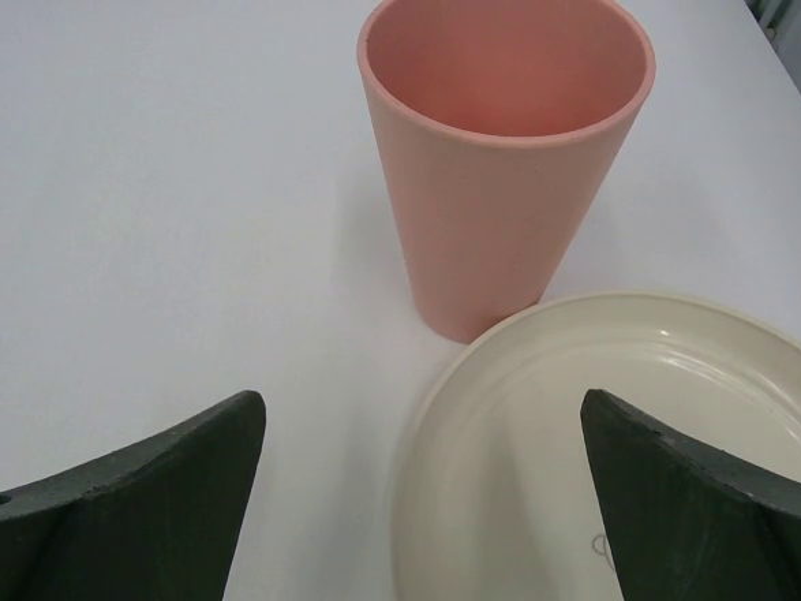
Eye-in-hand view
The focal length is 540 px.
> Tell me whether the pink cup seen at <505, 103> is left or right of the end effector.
Right, I think.
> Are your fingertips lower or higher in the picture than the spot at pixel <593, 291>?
The fingertips are lower in the picture.
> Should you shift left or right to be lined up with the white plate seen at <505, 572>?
Right, that's it.
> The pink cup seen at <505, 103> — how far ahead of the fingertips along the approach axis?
Still 4.9 inches.
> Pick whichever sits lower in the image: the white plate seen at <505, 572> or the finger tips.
The white plate seen at <505, 572> is lower in the image.
